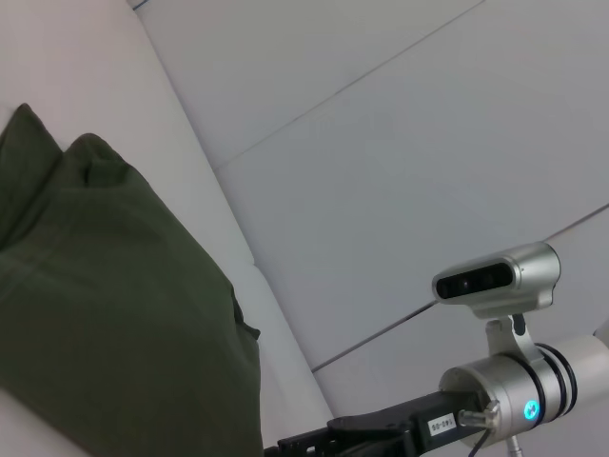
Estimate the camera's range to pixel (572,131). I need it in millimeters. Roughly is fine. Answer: 873
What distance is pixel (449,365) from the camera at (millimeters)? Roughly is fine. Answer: 831
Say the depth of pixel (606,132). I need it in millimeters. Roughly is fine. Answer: 858
